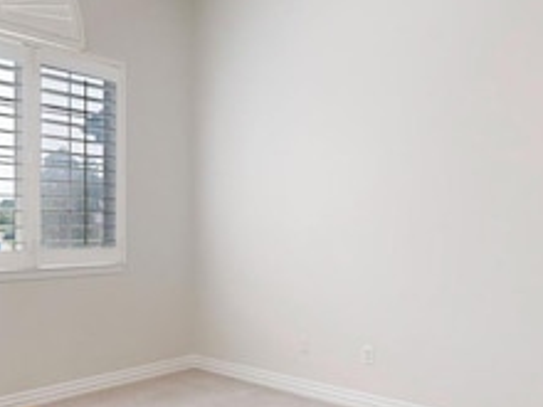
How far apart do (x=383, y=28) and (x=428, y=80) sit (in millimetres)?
452

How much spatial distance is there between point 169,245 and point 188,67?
1.39 meters

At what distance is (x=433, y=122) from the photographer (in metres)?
3.62

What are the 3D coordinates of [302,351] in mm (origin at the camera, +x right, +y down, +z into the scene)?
(184, 998, 4172)

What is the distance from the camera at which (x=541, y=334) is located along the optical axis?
10.7ft

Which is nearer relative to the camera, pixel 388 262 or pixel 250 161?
pixel 388 262

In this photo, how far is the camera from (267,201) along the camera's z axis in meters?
4.40

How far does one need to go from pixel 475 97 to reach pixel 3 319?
2985mm

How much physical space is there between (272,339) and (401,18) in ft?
7.33

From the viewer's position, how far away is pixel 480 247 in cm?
345

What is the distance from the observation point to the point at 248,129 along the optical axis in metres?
4.51

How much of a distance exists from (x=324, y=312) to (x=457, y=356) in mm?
894

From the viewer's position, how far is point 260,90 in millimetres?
4452

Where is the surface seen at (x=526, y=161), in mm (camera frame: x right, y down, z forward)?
(1273, -204, 3311)

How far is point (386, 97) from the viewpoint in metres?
3.81

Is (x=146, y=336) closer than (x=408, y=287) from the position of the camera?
No

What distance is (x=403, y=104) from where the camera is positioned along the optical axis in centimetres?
374

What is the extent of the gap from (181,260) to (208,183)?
63cm

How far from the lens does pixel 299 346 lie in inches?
165

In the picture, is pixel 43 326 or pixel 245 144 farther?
pixel 245 144

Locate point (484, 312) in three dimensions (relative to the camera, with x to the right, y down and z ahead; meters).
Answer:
(1.12, 0.59, 3.43)
